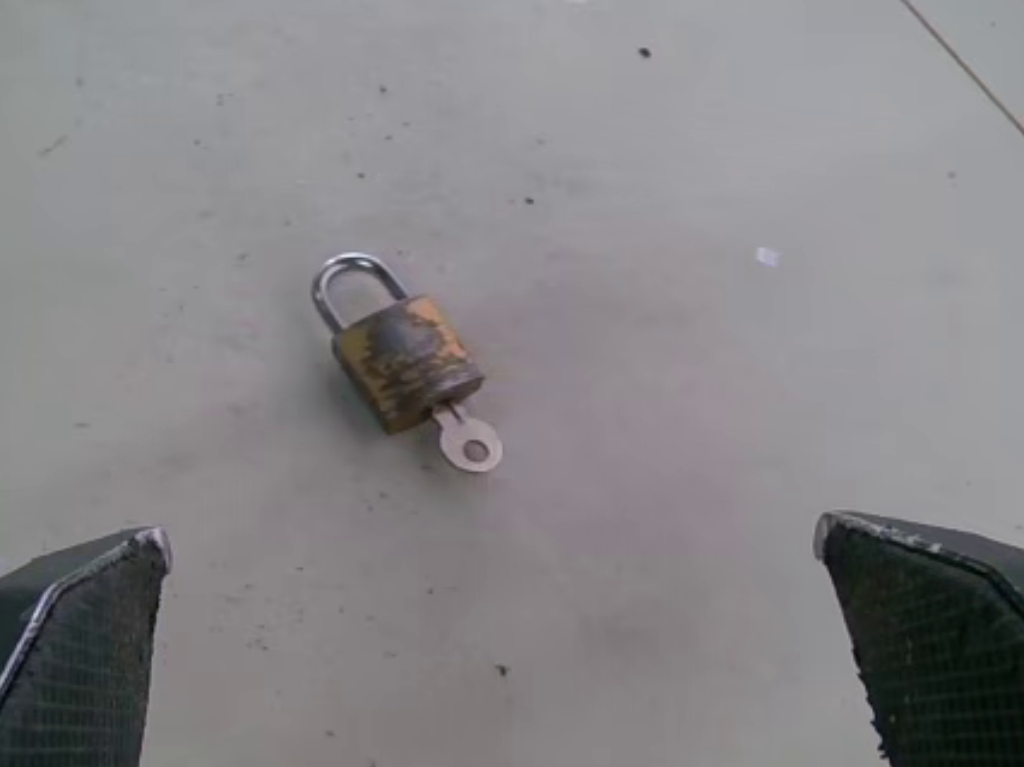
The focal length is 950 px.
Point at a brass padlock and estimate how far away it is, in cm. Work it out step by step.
Position in the image: (405, 359)
Edges: (361, 396), (456, 334)
Apparent span = sqrt((456 - 361)^2 + (396 - 334)^2) = 113 px
True span ≈ 2.4 cm
Distance = focal length * true span / apparent span = 950 * 2.4 / 113 = 20.2 cm
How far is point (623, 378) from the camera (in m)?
0.22
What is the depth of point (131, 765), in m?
0.09
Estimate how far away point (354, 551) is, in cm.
19.7
